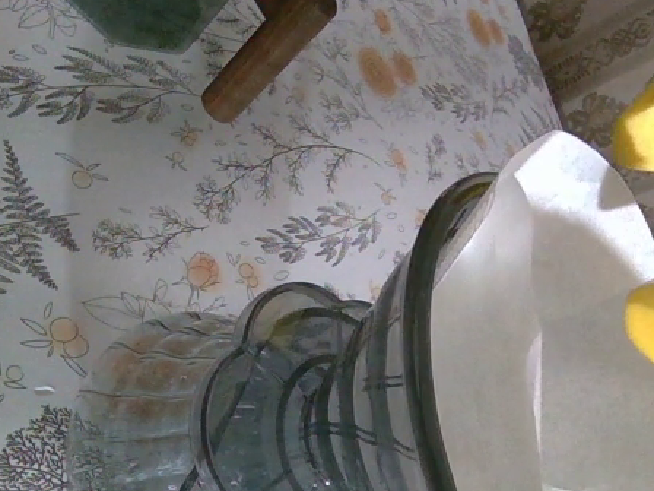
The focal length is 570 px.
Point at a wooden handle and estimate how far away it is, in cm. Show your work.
Position in the image: (308, 8)
Endpoints: (252, 35), (285, 66)
Apparent span = √((285 - 252)² + (66 - 35)²) = 45 px
Physical span ≈ 1.9 cm
Distance from the camera = focal length · physical span / apparent span = 570 · 1.9 / 45 = 24.1 cm
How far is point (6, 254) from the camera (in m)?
0.213
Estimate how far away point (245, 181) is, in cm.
30.5
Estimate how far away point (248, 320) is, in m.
0.160
